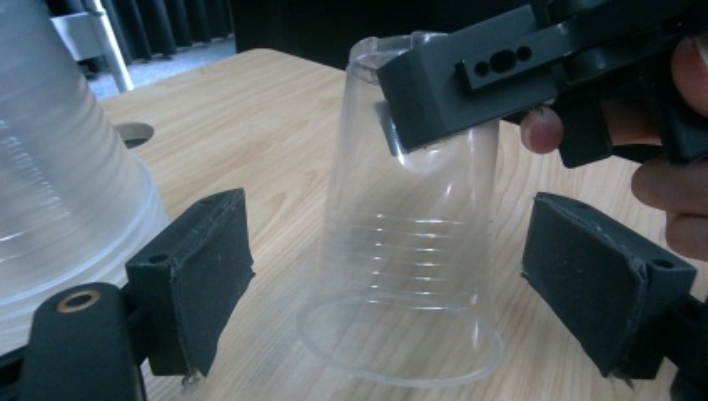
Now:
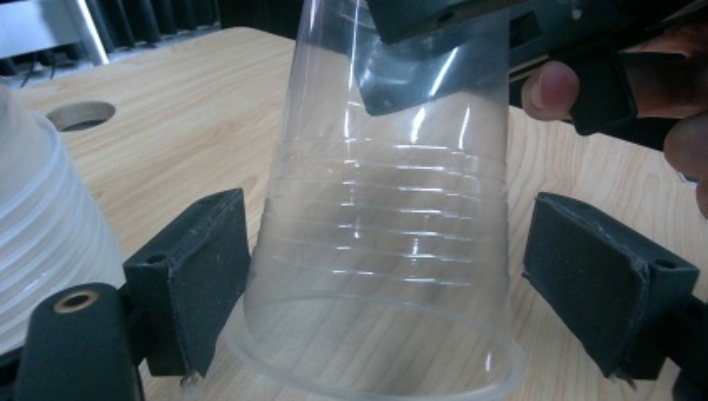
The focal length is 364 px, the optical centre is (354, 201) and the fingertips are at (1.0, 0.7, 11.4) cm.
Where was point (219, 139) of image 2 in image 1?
[249, 158]
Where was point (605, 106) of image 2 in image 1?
[587, 143]
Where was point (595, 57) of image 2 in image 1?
[580, 107]
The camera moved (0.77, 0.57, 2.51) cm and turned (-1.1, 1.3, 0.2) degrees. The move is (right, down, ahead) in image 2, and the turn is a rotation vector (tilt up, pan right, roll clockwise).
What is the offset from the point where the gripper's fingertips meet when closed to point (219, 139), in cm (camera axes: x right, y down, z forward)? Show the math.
Match in image 1: (249, 158)
Lens distortion: small
Corrected for the turn = (249, 158) rotated by (1.1, -1.3, -0.2) degrees = (240, 151)
Disparity in x = 240 - 219 = 21 px
Pixels from centre = 240 - 354 = -114 px
Depth = (focal length * move right - pixels from centre * move ahead) / disparity = (364 * 0.77 - (-114) * 2.51) / 21 = (280.28 - (-286.14)) / 21 = 566.42 / 21 = 27.0 cm
Right of the camera = (x - centre x) * depth / focal length = (219 - 354) * 27.0 / 364 = -10.0 cm
Down from the camera = (y - centre y) * depth / focal length = (139 - 201) * 27.0 / 364 = -4.6 cm
From the fingertips = (right, down, depth) - fingertips = (-10.0, -4.6, 27.0) - (1.0, 0.7, 11.4) = (-11.0, -5.3, 15.6) cm
Is that point where the fingertips would close? no
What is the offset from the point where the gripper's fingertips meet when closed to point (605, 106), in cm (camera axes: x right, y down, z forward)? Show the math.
Match in image 1: (587, 143)
Lens distortion: small
Corrected for the turn = (587, 143) rotated by (1.1, -1.3, -0.2) degrees = (576, 136)
Disparity in y = 136 - 106 = 30 px
Pixels from centre = 136 - 201 = -65 px
Depth = (focal length * move down - pixels from centre * move ahead) / disparity = (364 * 0.57 - (-65) * 2.51) / 30 = (207.48 - (-163.15)) / 30 = 370.63 / 30 = 12.4 cm
Right of the camera = (x - centre x) * depth / focal length = (605 - 354) * 12.4 / 364 = 8.6 cm
Down from the camera = (y - centre y) * depth / focal length = (106 - 201) * 12.4 / 364 = -3.2 cm
From the fingertips = (right, down, depth) - fingertips = (8.6, -3.2, 12.4) - (1.0, 0.7, 11.4) = (7.6, -3.9, 1.0) cm
Is that point where the fingertips would close? no
